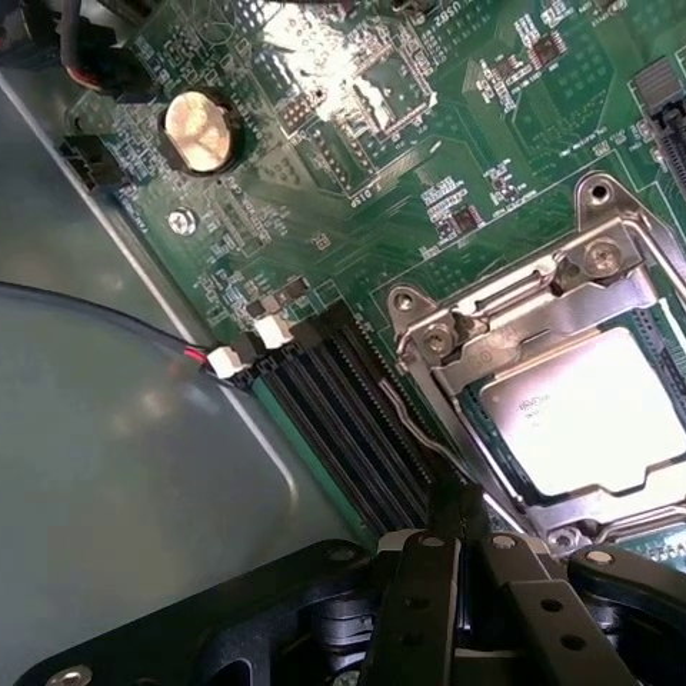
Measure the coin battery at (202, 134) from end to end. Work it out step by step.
Physical span ≈ 2.0 cm
Edge pixels: (178, 96), (222, 165)
Apparent span = √((222 − 178)² + (165 − 96)²) = 82 px
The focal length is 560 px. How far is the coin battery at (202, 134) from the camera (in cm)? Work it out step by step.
Distance from the camera = focal length × physical span / apparent span = 560 × 2.0 / 82 = 13.7 cm
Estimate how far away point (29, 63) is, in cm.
13.4
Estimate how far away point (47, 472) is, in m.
0.125
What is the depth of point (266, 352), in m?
0.155
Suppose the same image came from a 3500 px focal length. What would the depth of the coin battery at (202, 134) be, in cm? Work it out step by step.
Distance from the camera = focal length × physical span / apparent span = 3500 × 2.0 / 82 = 85.4 cm
